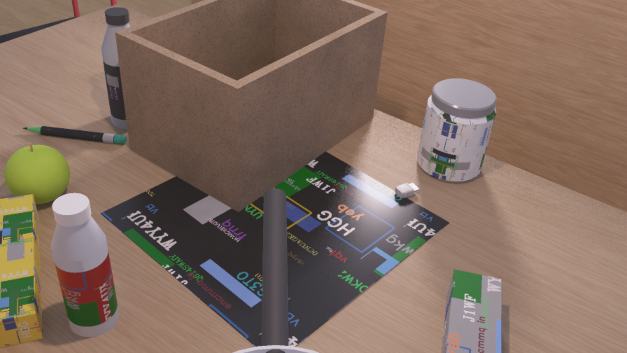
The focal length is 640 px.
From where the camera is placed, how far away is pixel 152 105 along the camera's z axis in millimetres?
791

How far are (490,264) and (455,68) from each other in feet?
1.61

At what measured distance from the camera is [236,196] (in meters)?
0.77

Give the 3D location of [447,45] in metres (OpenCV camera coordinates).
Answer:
(0.233, -0.227, 1.116)

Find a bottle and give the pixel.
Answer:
(83, 267)

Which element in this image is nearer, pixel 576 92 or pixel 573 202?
pixel 573 202

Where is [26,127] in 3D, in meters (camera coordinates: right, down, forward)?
(-0.396, -0.067, 0.886)

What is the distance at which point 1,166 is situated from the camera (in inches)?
32.50

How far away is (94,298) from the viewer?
0.59 meters

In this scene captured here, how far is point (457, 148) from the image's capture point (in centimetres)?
82.2

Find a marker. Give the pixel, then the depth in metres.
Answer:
[79, 134], 0.876 metres

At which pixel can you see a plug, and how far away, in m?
(406, 190), 0.820 m

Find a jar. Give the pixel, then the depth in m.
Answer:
(456,129), 0.807 m

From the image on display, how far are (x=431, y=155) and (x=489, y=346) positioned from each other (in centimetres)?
31.6

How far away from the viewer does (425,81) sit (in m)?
1.18

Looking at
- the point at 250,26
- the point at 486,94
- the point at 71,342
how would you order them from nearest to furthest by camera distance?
the point at 71,342 → the point at 486,94 → the point at 250,26

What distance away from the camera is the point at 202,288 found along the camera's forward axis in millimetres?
677

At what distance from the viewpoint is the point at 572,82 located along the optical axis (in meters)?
1.01

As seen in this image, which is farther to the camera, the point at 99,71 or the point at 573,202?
the point at 99,71

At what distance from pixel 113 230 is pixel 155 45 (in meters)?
0.22

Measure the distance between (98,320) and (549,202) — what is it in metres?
0.57
